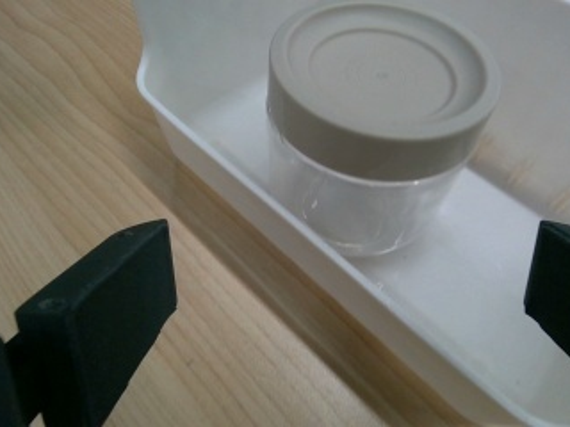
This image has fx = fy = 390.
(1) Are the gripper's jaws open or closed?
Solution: They are open
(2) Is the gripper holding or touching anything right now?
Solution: No, the gripper isn't holding or touching anything.
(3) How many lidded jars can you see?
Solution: One jar
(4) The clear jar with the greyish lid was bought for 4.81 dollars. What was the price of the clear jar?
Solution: 4.81 dollars
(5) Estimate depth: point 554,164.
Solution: ~0.188 m
